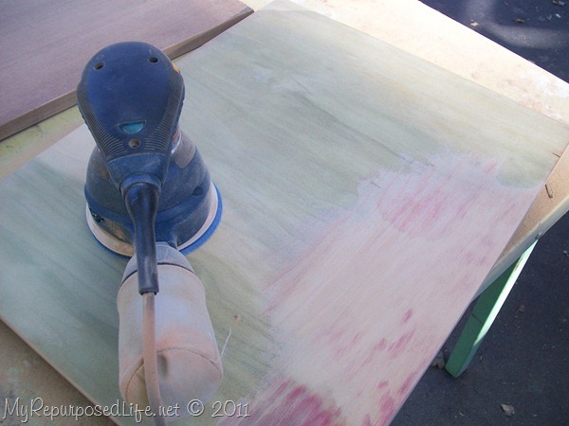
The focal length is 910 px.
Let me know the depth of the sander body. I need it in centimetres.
About 70.7 cm.

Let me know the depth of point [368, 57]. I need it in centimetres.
About 109.5 cm.

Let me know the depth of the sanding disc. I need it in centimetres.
About 87.3 cm.

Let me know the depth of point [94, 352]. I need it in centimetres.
About 79.7 cm.

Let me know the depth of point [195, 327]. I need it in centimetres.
About 69.7 cm.

